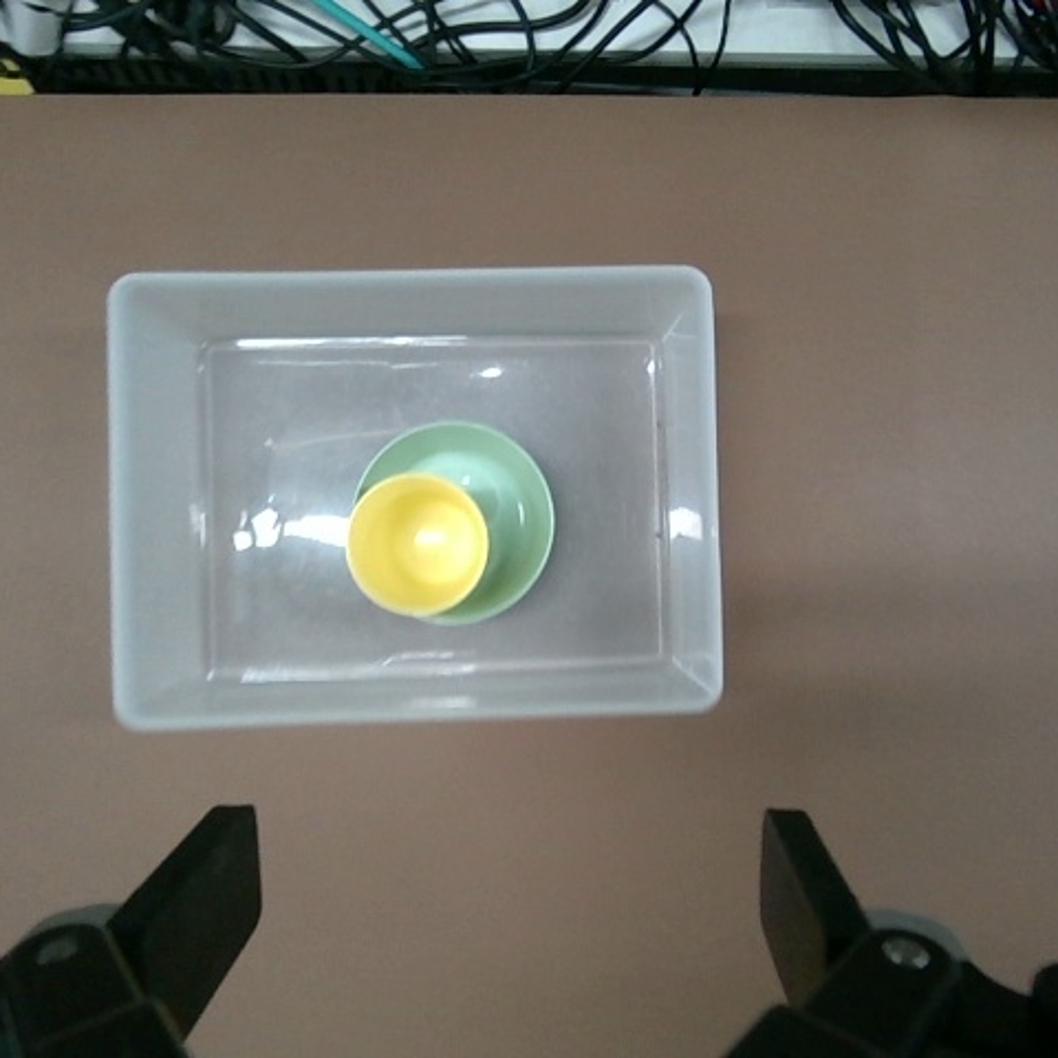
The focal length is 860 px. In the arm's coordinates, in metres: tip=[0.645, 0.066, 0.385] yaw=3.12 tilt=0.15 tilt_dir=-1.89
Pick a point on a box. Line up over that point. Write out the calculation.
Box: at (404, 695)
Going straight down, the gripper lands at: (524, 672)
Error right in the image ≈ -0.070 m
Error up in the image ≈ -0.008 m
Image right, in the arm's axes = (cos(yaw), sin(yaw)) = (cos(3.12), sin(3.12)) = (-1.000, 0.022)
Image up, in the arm's axes = (-sin(yaw), cos(yaw)) = (-0.022, -1.000)
Move = error right × image right + error up × image up = -0.070 × (-1.000, 0.022) + (-0.008) × (-0.022, -1.000) = (0.070, 0.006) m
New position = tip + move = (0.645, 0.066) + (0.070, 0.006) = (0.715, 0.072) m
Length of the move = √(0.070² + 0.006²) = 0.070 m
Lined up to begin with (within 0.02 m)? 0.070 ≥ 0.02, so no
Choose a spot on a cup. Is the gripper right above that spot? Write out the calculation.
Cup: at (419, 547)
Going straight down, the gripper lands at: (524, 672)
Error right in the image ≈ -0.057 m
Error up in the image ≈ 0.078 m
Image right, in the arm's axes = (cos(yaw), sin(yaw)) = (cos(3.12), sin(3.12)) = (-1.000, 0.022)
Image up, in the arm's axes = (-sin(yaw), cos(yaw)) = (-0.022, -1.000)
Move = error right × image right + error up × image up = -0.057 × (-1.000, 0.022) + 0.078 × (-0.022, -1.000) = (0.055, -0.079) m
New position = tip + move = (0.645, 0.066) + (0.055, -0.079) = (0.700, -0.013) m
Length of the move = √(0.055² + (-0.079)²) = 0.096 m
Lined up (within 0.02 m)? 0.096 ≥ 0.02, so no
